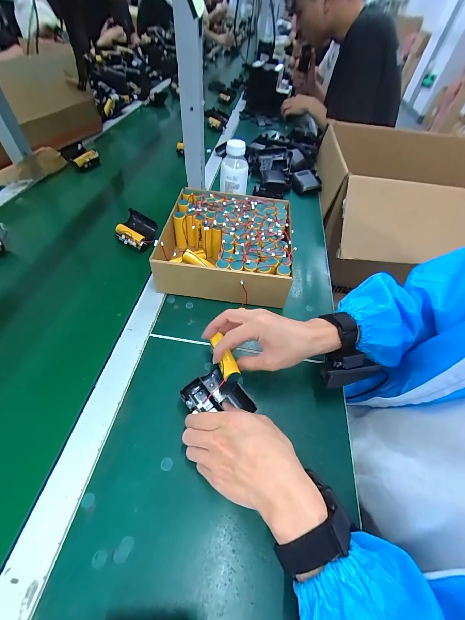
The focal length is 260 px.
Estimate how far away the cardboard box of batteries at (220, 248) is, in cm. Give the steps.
Edge pixels: (150, 255), (292, 255)
True size ≈ 27.4 cm
Size in pixels = 292 − 150 = 142 px
Distance = focal length × true size / size in pixels = 260 × 27.4 / 142 = 50.2 cm
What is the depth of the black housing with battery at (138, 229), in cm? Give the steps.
Edge pixels: (118, 223), (153, 244)
True size ≈ 8.4 cm
Size in pixels = √((153 − 118)² + (244 − 223)²) = 41 px
Distance = focal length × true size / size in pixels = 260 × 8.4 / 41 = 53.3 cm
